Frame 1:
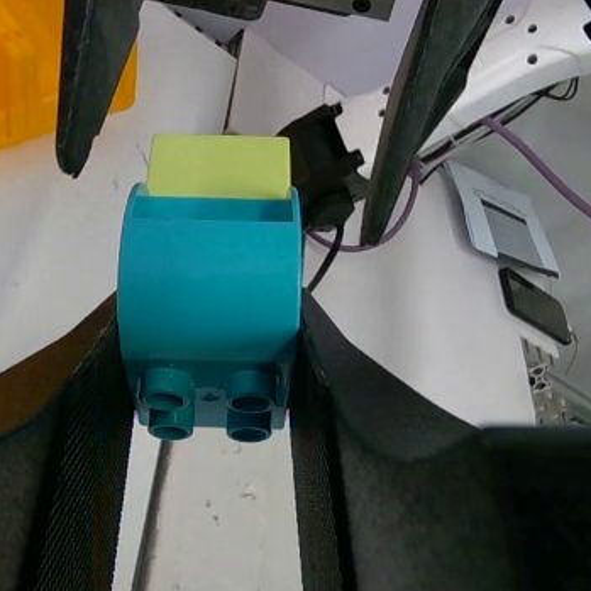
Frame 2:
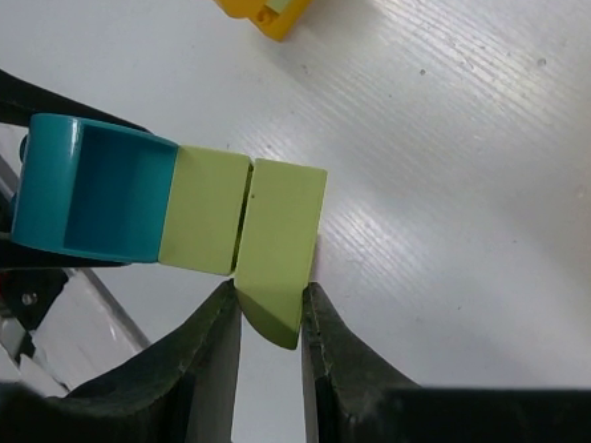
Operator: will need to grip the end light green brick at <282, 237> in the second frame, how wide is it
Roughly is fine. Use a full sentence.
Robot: Side to side, the width of the end light green brick at <282, 237> in the second frame is about 19 mm.
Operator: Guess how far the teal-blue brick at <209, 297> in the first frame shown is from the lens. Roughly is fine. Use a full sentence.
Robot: Relative to the camera, the teal-blue brick at <209, 297> in the first frame shown sits at a depth of 115 mm.
